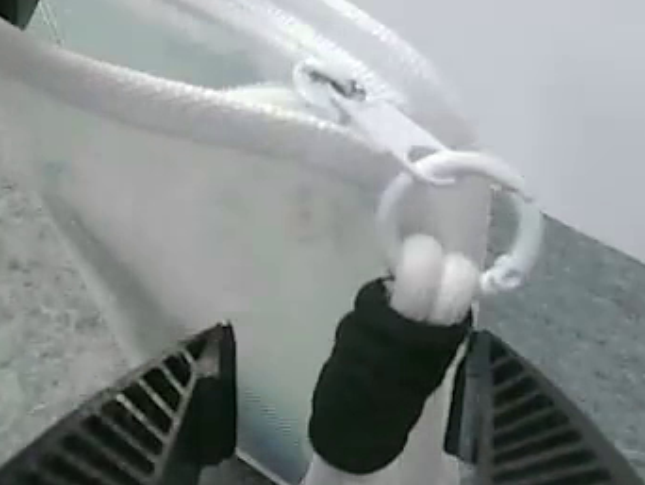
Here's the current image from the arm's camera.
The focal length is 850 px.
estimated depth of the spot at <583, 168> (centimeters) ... 52
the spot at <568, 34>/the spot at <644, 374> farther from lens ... spot at <568, 34>
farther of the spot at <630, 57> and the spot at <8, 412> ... spot at <630, 57>
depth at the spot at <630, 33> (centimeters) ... 47
